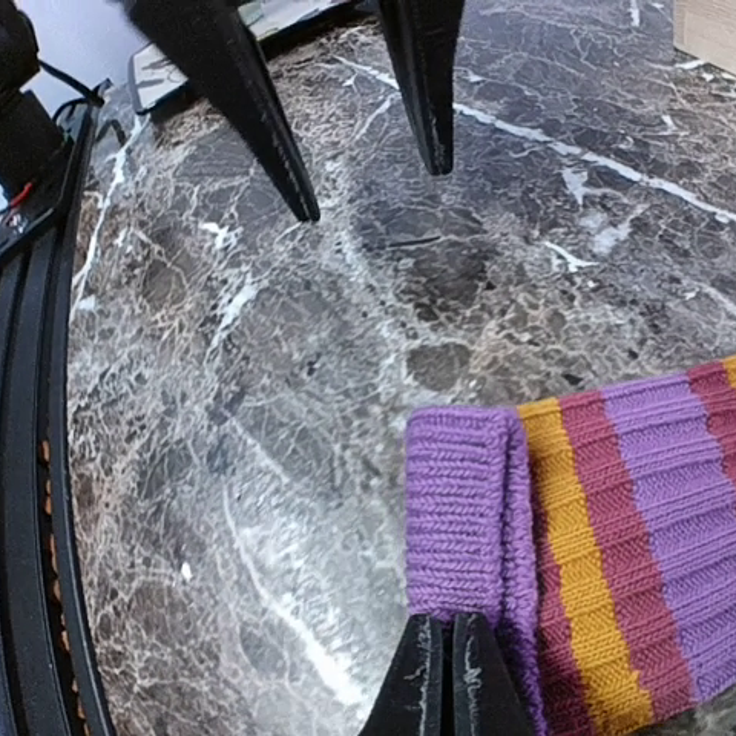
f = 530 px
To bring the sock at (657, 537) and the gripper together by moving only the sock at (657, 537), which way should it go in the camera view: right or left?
Left.

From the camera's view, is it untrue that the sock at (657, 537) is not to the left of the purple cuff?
No.

